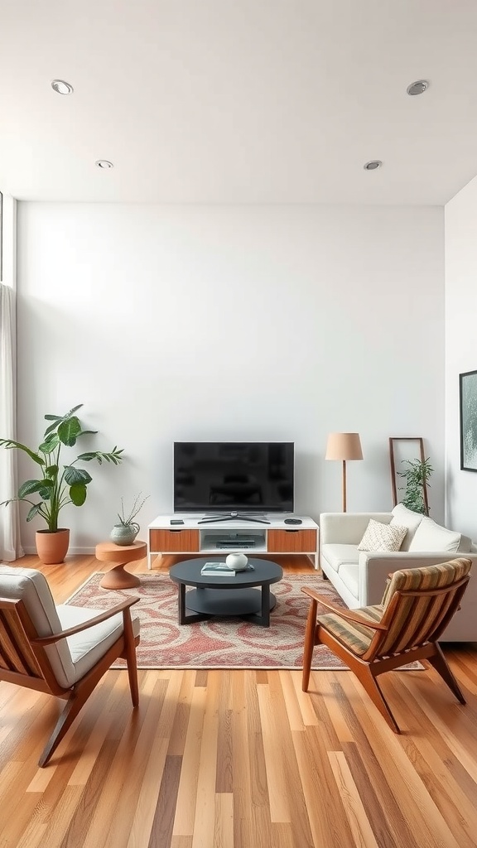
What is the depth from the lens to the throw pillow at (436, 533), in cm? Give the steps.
Opposite edges: (412, 538), (461, 537)
True size parallel to the image plane ≈ 32.5 cm
Apparent size = sqrt((461 - 412)^2 + (538 - 537)^2) = 49 px
Focal length ≈ 540 px
Distance from the camera = focal length * true size / apparent size = 540 * 32.5 / 49 = 358.2 cm
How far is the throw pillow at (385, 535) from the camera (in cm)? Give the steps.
Opposite edges: (363, 535), (406, 535)
True size parallel to the image plane ≈ 33.1 cm
Apparent size = 406 - 363 = 43 px
Distance from the camera = focal length * true size / apparent size = 540 * 33.1 / 43 = 415.7 cm
